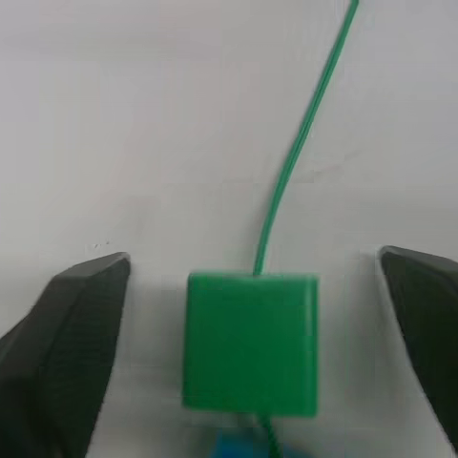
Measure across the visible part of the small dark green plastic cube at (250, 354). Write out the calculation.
Actual size: about 2.8 cm
Edge pixels: (249, 413), (253, 276)
Size in the image = sqrt((253 - 249)^2 + (413 - 276)^2) = 137 px
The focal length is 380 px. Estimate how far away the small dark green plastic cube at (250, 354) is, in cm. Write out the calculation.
Depth = focal length * actual size / size in the image = 380 * 2.8 / 137 = 7.8 cm
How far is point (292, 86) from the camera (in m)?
0.126
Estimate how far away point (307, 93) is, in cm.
12.4
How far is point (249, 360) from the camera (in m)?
0.075
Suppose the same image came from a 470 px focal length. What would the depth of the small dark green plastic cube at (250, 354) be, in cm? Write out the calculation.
Depth = focal length * actual size / size in the image = 470 * 2.8 / 137 = 9.6 cm
